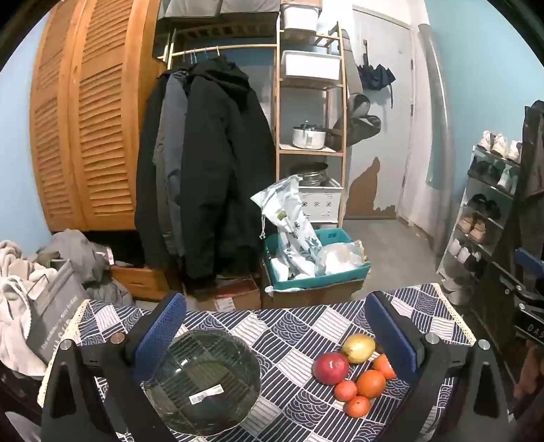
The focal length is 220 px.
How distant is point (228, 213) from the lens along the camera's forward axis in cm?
75.6

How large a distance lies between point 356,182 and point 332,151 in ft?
3.277

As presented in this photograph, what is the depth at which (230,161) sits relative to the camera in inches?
26.26

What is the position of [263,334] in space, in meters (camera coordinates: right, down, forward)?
(-0.019, 0.252, 0.437)

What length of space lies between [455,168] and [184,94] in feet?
5.636

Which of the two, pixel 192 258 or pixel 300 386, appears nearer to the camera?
pixel 300 386

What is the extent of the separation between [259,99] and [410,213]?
65.25 inches

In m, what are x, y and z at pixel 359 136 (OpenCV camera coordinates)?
(0.407, -0.397, 0.897)

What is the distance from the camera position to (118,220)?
736 millimetres

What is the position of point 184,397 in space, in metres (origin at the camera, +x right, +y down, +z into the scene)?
(-0.176, 0.348, 0.296)

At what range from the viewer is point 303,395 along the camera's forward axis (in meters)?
0.315

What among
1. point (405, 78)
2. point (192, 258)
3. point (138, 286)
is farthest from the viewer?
point (405, 78)

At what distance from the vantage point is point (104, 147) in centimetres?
60.4

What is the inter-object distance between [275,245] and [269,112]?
704 mm

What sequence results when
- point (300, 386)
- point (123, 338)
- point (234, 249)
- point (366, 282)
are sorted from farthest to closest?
point (366, 282), point (234, 249), point (300, 386), point (123, 338)

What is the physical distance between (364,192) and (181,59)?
169.7 centimetres

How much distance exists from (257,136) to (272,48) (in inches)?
21.23

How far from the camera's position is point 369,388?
0.281 metres

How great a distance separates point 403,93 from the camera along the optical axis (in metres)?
1.391

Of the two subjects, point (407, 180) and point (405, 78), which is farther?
point (407, 180)

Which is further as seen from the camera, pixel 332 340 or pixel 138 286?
pixel 138 286

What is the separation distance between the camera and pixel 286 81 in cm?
80.7

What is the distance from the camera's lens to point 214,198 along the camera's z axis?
64.1 cm
